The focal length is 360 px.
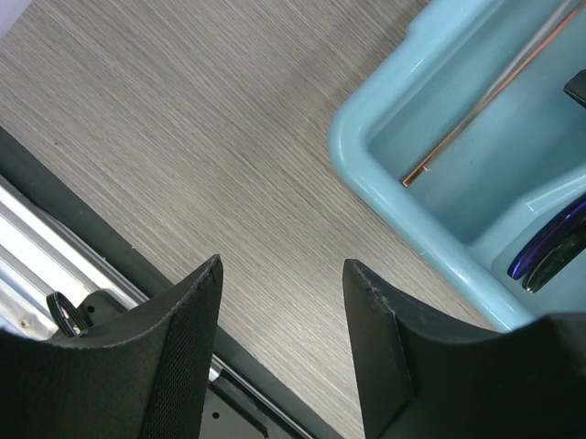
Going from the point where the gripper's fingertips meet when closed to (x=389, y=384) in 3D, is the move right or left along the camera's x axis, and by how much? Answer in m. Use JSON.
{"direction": "right", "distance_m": 0.026}

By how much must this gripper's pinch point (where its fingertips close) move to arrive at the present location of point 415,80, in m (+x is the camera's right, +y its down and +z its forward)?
(0.071, -0.097, 0.051)

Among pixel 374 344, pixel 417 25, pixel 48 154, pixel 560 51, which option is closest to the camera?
pixel 374 344

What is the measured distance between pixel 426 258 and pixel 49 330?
1.033 feet

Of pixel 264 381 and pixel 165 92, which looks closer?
pixel 165 92

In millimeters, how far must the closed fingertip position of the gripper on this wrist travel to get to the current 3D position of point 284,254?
151

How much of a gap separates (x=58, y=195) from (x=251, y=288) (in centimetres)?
18.3

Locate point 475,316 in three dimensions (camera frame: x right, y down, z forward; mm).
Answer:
(154, 81, 301)

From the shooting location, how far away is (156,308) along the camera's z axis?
9.3 centimetres

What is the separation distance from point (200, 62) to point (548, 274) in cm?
32.8

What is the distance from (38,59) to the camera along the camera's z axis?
28.7 centimetres

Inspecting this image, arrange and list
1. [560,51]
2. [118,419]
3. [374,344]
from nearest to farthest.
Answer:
[118,419], [374,344], [560,51]

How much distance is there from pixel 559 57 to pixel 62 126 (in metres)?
0.397

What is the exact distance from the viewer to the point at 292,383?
31.3 centimetres

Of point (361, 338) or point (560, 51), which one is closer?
point (361, 338)

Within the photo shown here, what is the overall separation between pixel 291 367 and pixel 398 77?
0.244m

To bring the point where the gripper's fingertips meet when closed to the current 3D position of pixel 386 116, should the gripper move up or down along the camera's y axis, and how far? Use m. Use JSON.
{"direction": "up", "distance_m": 0.081}

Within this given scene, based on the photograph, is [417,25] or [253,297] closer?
[417,25]

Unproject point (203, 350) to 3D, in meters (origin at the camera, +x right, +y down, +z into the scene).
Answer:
(-0.029, 0.042, 0.116)

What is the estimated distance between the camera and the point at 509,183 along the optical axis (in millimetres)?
279

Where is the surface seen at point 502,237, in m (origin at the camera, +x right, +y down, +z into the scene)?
(0.141, 0.011, 0.242)

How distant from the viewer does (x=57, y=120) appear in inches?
11.52

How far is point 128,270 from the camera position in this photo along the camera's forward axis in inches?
12.37

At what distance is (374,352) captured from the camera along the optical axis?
0.100 meters

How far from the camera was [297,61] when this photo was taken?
0.927 feet

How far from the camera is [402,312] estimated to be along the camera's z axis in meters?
0.089

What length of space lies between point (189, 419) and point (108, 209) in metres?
0.245
